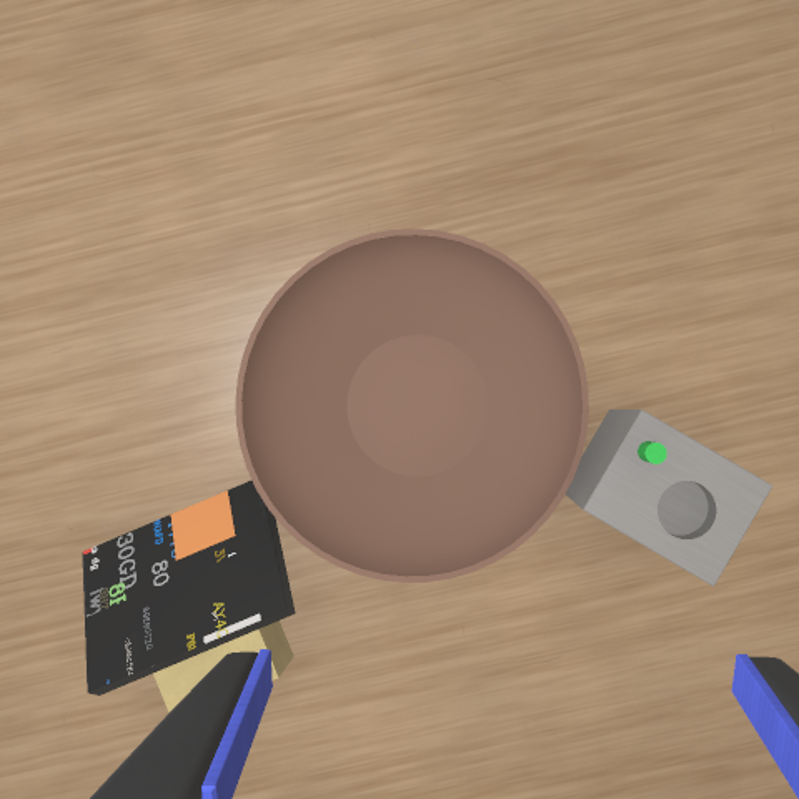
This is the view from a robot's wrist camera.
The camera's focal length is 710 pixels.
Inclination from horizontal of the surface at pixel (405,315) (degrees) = 33
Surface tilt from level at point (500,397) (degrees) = 32
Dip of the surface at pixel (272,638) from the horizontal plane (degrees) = 89
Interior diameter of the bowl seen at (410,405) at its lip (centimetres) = 16
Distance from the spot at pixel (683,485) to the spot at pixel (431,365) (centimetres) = 14
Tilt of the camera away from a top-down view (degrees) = 6
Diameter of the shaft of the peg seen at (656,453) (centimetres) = 1
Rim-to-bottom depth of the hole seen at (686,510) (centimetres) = 1
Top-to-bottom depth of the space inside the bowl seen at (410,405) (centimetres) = 4
